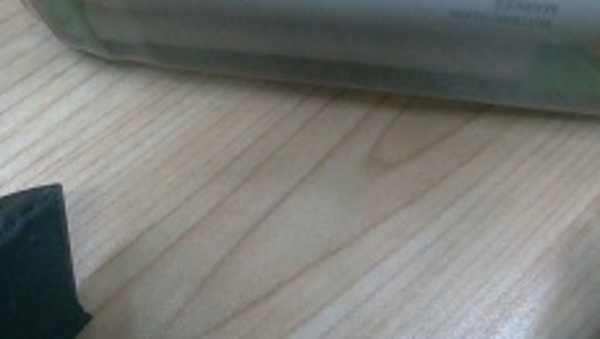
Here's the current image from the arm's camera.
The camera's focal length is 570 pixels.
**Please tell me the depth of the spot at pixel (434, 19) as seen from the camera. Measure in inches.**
3.5

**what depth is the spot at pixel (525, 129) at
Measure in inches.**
4.5

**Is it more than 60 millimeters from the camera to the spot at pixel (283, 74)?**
yes

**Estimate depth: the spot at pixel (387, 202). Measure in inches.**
4.2

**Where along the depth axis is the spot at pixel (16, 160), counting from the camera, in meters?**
0.109

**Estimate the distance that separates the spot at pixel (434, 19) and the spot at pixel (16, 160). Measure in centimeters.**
8.1

